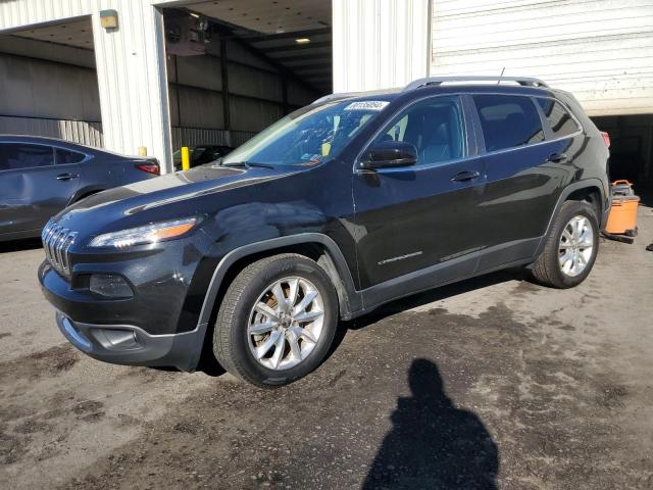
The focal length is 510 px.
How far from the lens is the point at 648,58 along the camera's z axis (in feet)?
26.4

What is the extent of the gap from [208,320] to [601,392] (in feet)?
7.08

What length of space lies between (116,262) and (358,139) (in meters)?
1.59

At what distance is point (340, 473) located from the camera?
2164mm

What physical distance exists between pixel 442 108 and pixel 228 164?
160 centimetres

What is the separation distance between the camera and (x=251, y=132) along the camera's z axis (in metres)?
27.5

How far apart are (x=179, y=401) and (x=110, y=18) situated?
1046 centimetres

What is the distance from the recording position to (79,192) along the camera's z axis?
21.7 feet

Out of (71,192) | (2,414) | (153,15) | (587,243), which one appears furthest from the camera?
(153,15)

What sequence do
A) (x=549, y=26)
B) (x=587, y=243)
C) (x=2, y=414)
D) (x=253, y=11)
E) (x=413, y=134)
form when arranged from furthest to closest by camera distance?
(x=253, y=11) → (x=549, y=26) → (x=587, y=243) → (x=413, y=134) → (x=2, y=414)

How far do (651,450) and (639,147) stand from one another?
24.6m

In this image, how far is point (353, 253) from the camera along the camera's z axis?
307 cm

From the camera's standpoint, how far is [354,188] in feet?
10.1

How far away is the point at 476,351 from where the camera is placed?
336cm

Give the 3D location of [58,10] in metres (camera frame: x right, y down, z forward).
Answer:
(-6.06, -5.30, 11.63)

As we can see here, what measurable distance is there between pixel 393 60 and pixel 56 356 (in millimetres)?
7525

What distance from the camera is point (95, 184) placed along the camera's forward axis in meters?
6.71

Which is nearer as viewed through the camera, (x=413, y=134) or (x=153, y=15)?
(x=413, y=134)

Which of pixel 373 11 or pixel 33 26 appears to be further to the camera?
pixel 33 26

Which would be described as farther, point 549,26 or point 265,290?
point 549,26

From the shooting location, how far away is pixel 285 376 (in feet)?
9.42

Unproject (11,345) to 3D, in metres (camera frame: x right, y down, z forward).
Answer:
(-2.24, 0.72, 3.66)

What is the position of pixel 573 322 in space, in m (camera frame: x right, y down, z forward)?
(1.87, 0.58, 3.89)
